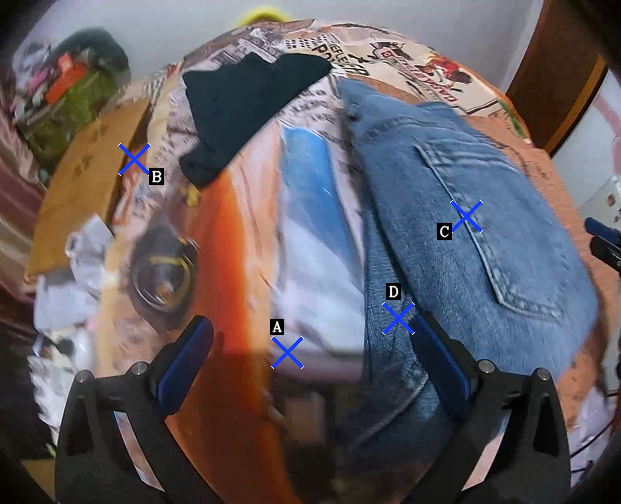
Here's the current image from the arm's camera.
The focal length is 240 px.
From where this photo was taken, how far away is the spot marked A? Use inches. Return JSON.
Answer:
{"result_in": 4.2}
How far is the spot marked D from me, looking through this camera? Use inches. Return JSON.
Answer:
{"result_in": 4.3}
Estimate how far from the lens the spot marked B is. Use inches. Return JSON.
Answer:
{"result_in": 15.5}
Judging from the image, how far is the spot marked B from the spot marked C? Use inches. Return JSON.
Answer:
{"result_in": 23.1}
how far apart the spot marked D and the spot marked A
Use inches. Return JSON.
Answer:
{"result_in": 2.2}
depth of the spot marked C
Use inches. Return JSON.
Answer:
{"result_in": 4.3}
